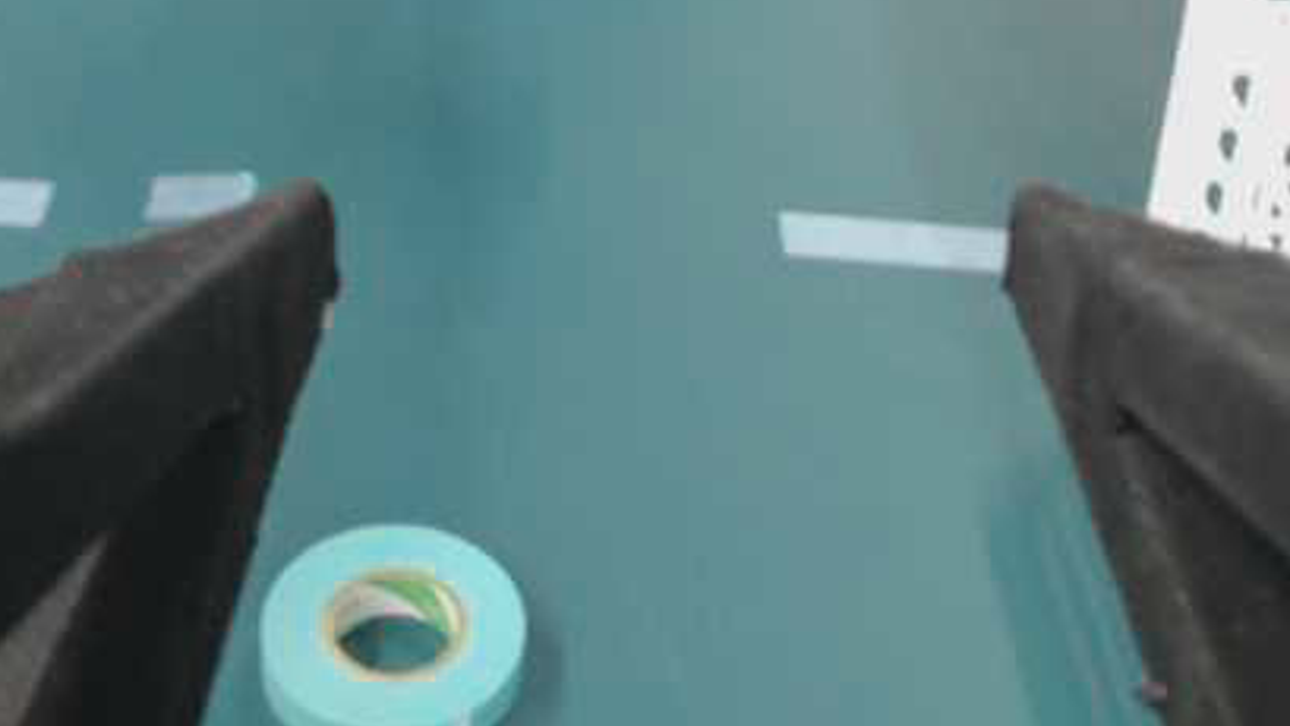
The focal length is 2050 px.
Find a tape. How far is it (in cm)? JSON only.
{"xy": [424, 718], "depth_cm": 39.6}
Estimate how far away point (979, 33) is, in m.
0.64
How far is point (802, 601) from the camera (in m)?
0.45
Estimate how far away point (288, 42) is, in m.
0.60
